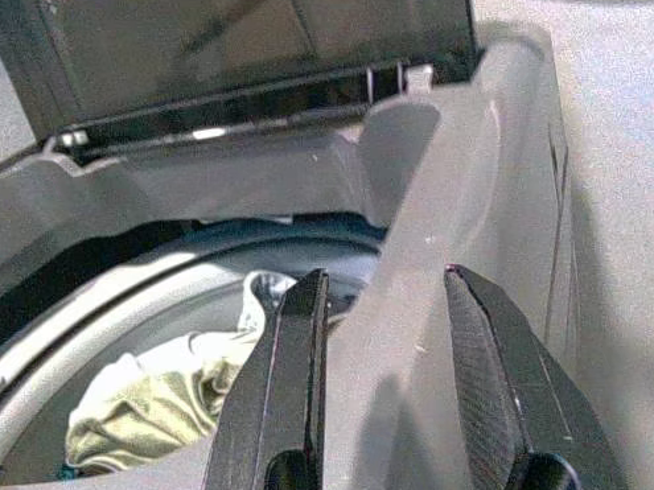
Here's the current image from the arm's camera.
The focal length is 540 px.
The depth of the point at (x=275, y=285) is 53.3 cm.
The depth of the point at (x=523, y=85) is 27.8 cm.
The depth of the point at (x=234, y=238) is 54.5 cm.
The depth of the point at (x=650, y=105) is 43.1 cm.
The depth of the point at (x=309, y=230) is 50.9 cm.
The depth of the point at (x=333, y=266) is 49.5 cm.
